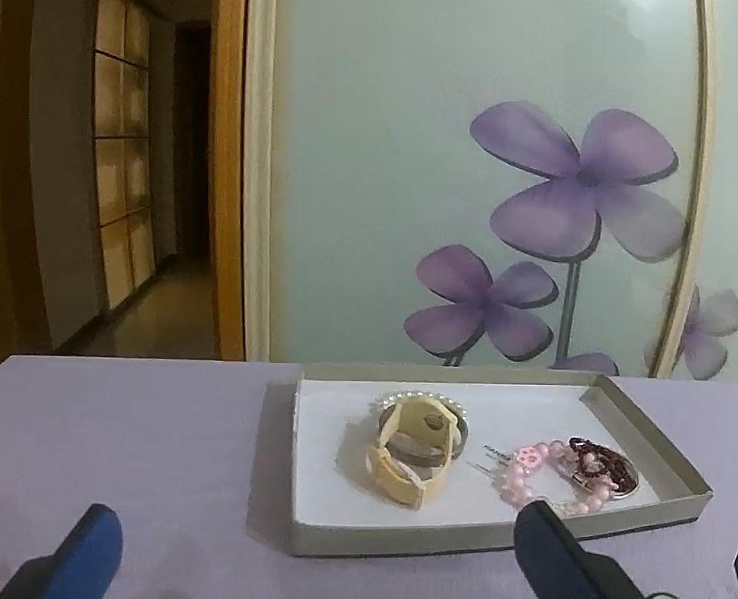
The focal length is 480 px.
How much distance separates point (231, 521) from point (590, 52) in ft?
2.80

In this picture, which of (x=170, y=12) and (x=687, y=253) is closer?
(x=687, y=253)

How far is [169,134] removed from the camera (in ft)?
10.36

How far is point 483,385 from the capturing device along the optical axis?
1.387 feet

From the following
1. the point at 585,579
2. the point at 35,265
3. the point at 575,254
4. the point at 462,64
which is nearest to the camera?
the point at 585,579

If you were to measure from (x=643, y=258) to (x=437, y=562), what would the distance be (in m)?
0.79

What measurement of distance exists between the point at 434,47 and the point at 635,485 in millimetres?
652

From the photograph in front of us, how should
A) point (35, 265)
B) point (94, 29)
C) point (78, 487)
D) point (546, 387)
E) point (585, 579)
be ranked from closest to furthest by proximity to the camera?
1. point (585, 579)
2. point (78, 487)
3. point (546, 387)
4. point (35, 265)
5. point (94, 29)

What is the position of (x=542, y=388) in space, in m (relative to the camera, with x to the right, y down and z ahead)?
(0.167, 0.080, 0.429)

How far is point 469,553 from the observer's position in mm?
242

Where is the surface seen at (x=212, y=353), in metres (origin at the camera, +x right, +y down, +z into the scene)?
(-0.761, 0.252, 2.228)

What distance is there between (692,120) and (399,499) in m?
0.91

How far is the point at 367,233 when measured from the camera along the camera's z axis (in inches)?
29.88

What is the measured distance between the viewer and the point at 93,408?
1.141 ft

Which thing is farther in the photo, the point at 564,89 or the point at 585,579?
the point at 564,89

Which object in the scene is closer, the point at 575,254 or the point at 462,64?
the point at 462,64

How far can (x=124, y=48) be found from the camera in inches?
93.66

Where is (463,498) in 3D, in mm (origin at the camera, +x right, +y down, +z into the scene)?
(64, 127, 289)

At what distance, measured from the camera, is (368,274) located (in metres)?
0.78

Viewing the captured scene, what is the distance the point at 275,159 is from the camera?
27.91 inches

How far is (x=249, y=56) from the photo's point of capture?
2.094ft

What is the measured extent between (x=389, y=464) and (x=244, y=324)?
53.3 centimetres

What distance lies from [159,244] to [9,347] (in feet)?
7.14
